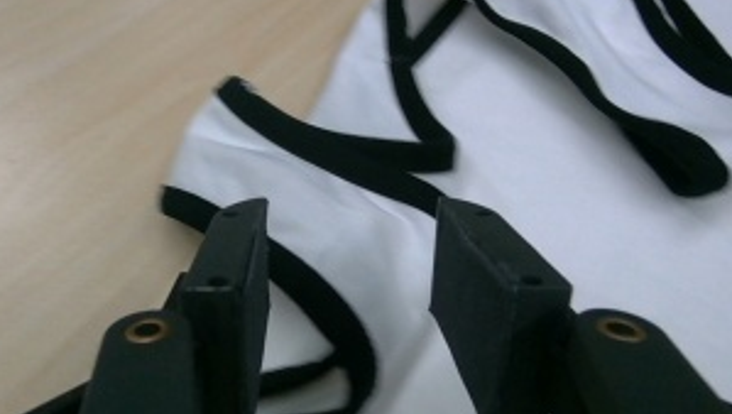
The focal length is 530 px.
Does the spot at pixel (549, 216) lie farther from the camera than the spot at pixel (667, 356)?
Yep
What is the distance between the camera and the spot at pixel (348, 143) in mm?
Around 185 mm
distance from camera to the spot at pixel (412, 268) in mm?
Around 159 mm
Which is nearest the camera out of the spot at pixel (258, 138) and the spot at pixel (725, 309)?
The spot at pixel (725, 309)
